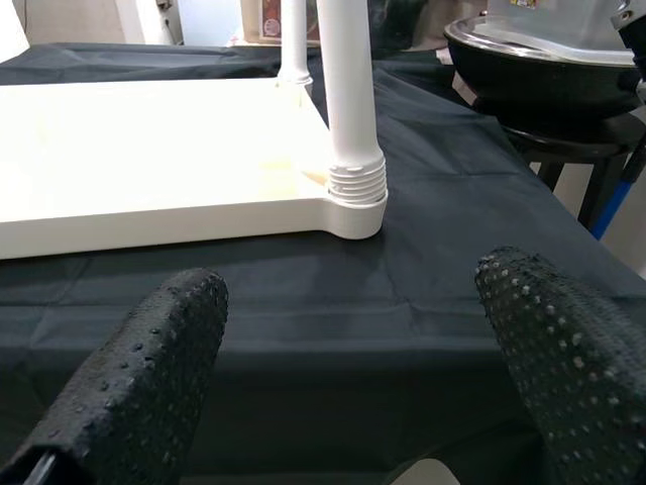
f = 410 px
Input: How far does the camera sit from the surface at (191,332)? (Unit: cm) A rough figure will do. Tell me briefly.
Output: Estimated at 8 cm.
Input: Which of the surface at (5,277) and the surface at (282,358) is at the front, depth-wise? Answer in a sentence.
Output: The surface at (282,358) is nearer the lens.
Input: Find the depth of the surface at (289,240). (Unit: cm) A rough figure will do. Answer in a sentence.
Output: I'd estimate 33 cm.
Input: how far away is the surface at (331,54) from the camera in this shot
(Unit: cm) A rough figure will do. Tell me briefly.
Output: Depth: 27 cm.
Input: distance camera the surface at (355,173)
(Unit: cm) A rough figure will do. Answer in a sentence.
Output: The depth is 31 cm.
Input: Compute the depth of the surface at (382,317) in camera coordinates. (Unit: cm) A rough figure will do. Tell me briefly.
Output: About 27 cm from the camera.
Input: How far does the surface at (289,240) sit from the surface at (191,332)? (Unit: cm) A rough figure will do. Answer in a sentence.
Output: I get 25 cm.
